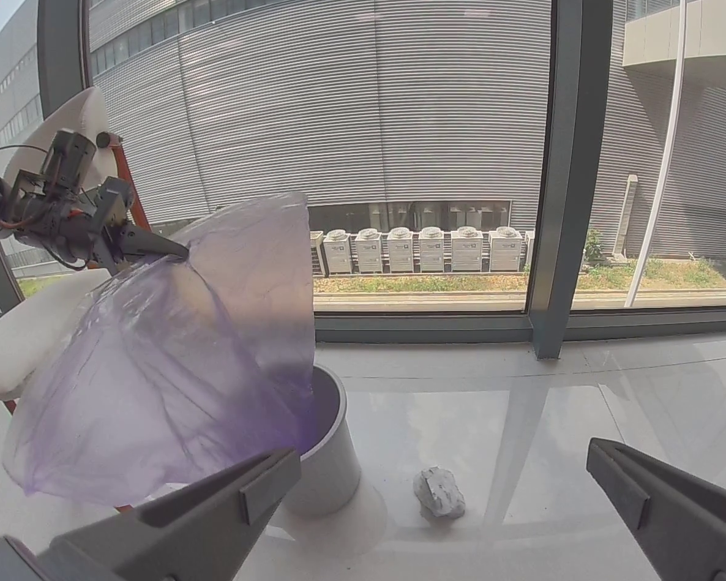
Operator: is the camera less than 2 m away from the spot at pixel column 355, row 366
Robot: yes
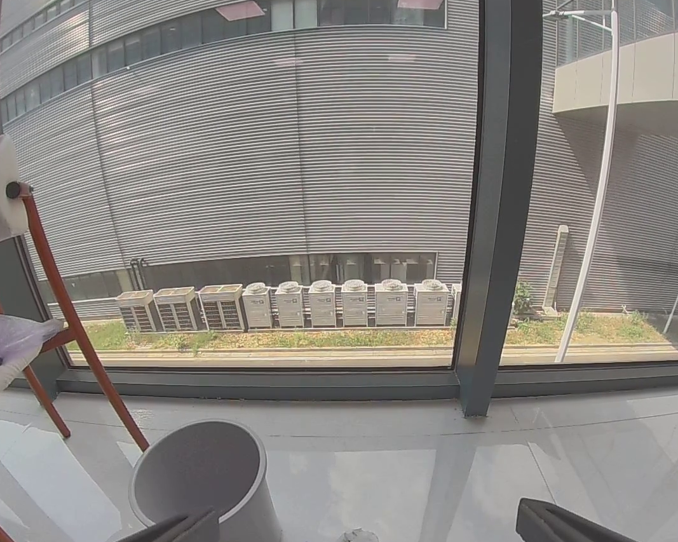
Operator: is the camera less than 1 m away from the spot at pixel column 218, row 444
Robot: yes
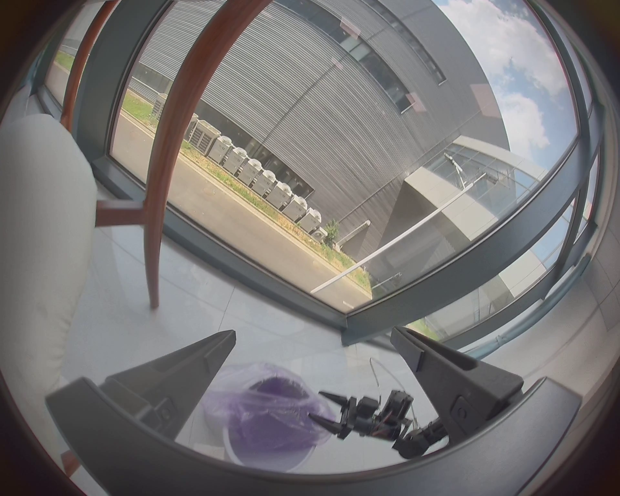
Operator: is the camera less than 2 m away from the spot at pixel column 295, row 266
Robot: yes
